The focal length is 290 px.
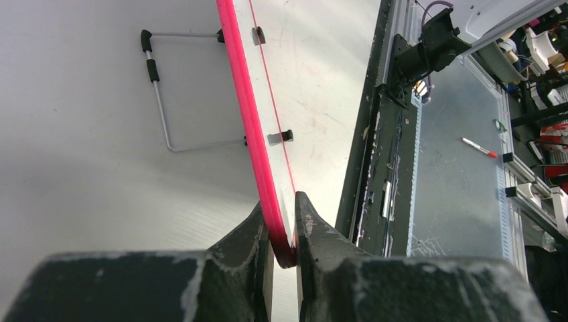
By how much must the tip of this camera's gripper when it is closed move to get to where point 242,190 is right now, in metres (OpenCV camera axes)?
(-0.057, 0.017, 0.220)

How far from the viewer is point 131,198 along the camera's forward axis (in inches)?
11.79

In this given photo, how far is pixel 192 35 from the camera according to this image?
0.39m

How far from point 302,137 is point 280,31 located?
18.8cm

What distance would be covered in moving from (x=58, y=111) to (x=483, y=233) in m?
0.82

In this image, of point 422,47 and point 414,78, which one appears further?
point 414,78

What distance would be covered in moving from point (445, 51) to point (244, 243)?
23.66 inches

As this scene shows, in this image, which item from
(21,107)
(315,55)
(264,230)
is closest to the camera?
(264,230)

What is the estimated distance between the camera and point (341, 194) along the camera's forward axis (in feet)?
1.53

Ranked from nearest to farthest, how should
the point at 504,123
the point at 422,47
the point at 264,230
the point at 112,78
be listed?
the point at 264,230 → the point at 112,78 → the point at 422,47 → the point at 504,123

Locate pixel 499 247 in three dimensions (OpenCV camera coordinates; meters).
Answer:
(0.510, 0.206, 0.693)

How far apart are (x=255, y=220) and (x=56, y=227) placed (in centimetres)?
25.6

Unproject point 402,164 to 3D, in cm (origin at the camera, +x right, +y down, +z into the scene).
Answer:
(22.5, 0.5, 56.7)

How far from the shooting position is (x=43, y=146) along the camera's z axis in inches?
10.70

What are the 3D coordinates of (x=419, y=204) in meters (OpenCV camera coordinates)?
(0.256, 0.082, 0.564)

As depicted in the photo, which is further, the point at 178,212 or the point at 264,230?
the point at 178,212

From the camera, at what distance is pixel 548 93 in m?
3.58

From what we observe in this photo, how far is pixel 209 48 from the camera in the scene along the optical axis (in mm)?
399

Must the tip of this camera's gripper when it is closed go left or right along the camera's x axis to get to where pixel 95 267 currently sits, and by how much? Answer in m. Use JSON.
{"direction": "left", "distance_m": 0.020}

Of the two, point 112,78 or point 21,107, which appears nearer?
point 21,107

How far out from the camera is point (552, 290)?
81.2 centimetres

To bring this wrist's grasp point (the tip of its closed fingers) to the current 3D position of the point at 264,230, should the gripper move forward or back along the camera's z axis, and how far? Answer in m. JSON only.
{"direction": "back", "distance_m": 0.051}

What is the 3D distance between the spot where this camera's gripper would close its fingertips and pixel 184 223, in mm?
212

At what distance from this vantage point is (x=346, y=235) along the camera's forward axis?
454mm

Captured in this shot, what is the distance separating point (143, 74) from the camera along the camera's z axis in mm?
340

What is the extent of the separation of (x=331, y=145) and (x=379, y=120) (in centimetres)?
14.5

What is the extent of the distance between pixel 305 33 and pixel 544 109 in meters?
4.09
